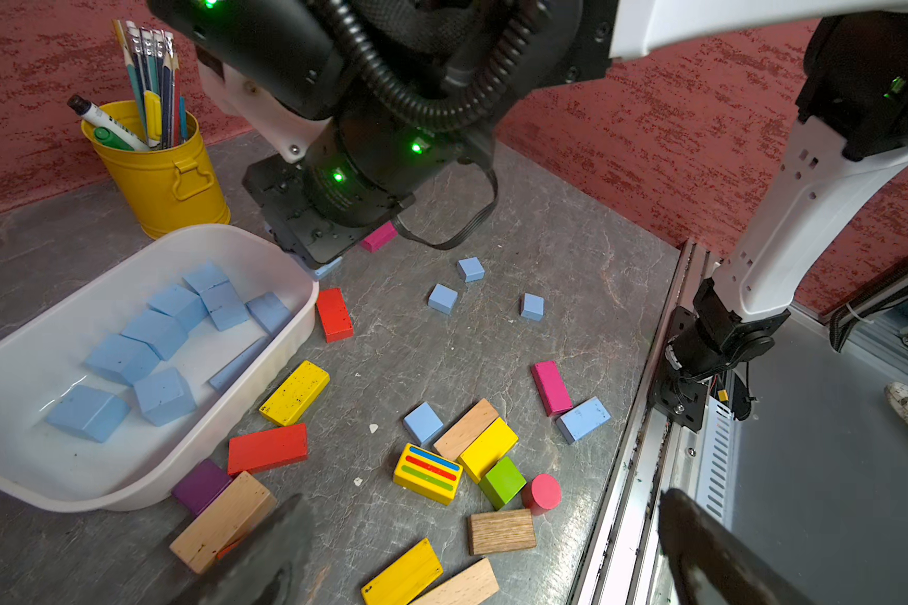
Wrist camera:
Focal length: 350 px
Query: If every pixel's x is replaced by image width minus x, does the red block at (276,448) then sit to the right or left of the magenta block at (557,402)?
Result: Right.
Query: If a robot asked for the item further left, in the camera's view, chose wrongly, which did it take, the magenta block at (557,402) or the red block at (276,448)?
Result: The magenta block.
